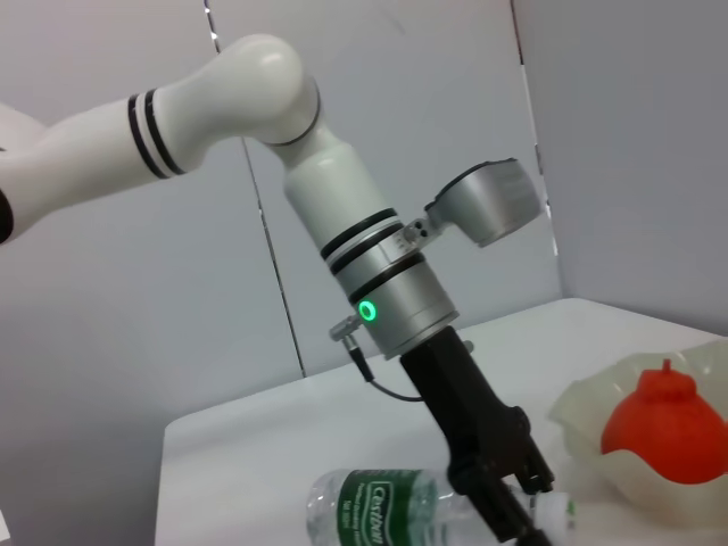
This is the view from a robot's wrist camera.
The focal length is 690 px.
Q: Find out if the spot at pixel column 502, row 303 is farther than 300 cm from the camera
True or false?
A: false
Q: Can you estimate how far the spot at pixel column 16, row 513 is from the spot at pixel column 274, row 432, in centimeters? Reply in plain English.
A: The segment joining the spot at pixel column 274, row 432 and the spot at pixel column 16, row 513 has a length of 37.3 cm.
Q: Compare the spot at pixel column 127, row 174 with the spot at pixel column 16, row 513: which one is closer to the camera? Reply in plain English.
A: Of the spot at pixel column 127, row 174 and the spot at pixel column 16, row 513, the lower depth value goes to the spot at pixel column 127, row 174.
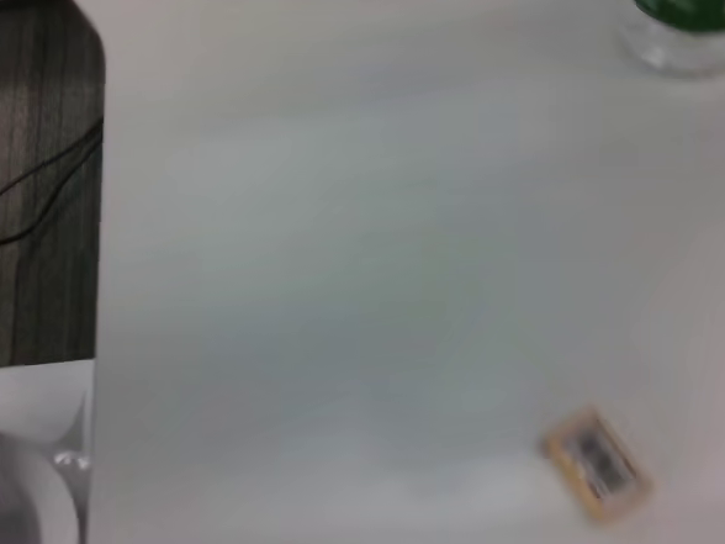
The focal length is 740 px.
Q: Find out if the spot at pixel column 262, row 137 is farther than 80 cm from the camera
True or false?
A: false
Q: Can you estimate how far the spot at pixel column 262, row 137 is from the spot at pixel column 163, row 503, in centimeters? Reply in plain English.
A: The segment joining the spot at pixel column 163, row 503 and the spot at pixel column 262, row 137 has a length of 15.3 cm.
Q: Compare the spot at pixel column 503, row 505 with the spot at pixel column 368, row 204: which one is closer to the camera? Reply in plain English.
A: Of the spot at pixel column 503, row 505 and the spot at pixel column 368, row 204, the lower depth value goes to the spot at pixel column 503, row 505.
